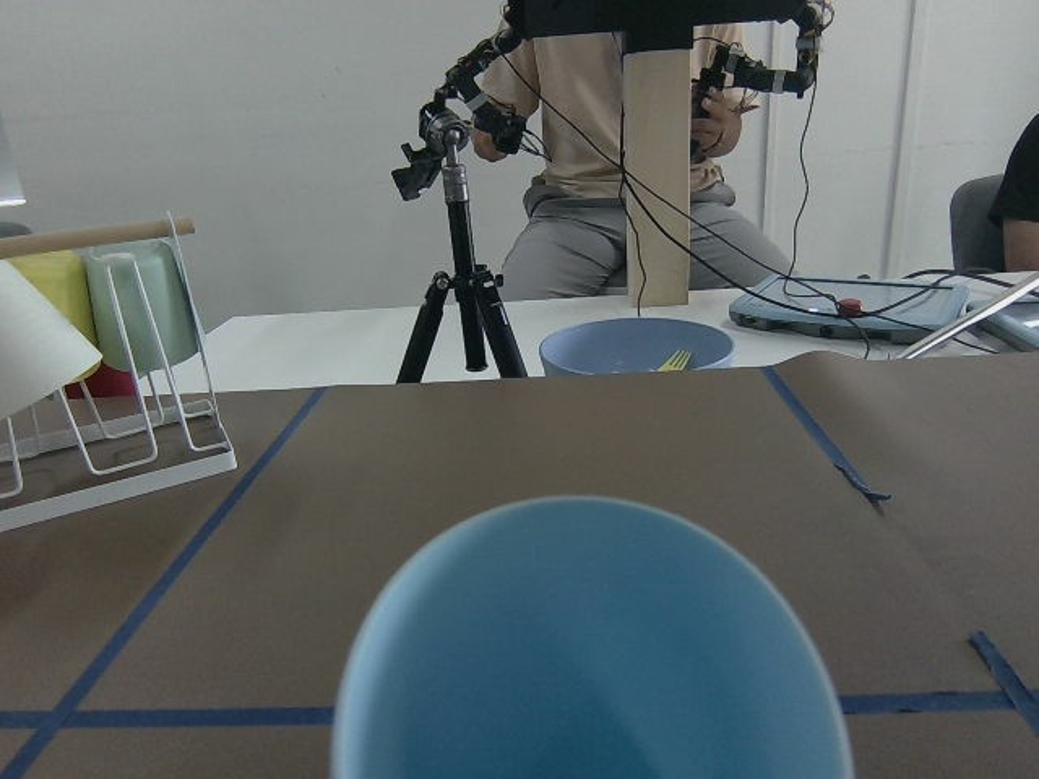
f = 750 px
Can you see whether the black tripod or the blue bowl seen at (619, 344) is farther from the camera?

The blue bowl is the farther one.

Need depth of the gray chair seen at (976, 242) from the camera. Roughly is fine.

The camera is 1.53 m from the gray chair seen at (976, 242).

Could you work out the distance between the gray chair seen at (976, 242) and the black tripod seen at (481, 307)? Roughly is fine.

roughly 1.27 m

